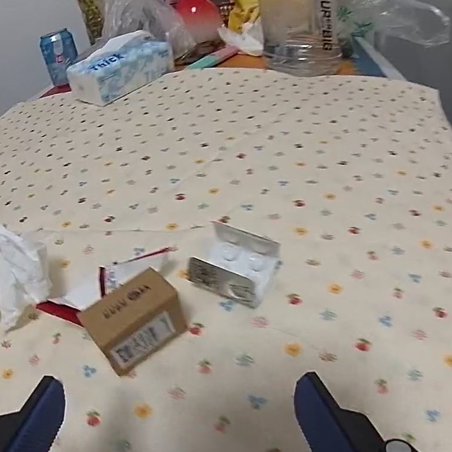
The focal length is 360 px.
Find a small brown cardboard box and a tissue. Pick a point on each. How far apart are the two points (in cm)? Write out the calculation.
Small brown cardboard box: at (140, 314), depth ≈ 16.9 cm
Tissue: at (130, 60), depth ≈ 43.9 cm
Gap across the image ≈ 32.8 cm
Depth gap = 43.9 - 16.9 = 27.0 cm
Total distance = √(gap across the image² + depth gap²) = √(32.8² + 27.0²) = 42.5 cm
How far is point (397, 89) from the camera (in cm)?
37.7
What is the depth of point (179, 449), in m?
0.153
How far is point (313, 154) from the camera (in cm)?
29.0
